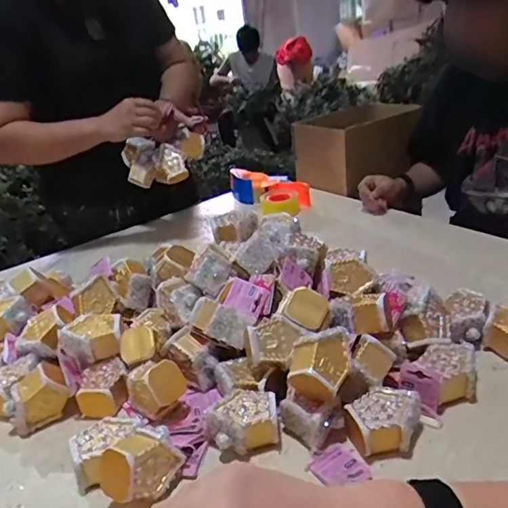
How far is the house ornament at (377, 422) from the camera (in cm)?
53.9
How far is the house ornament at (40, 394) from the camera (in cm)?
63.5
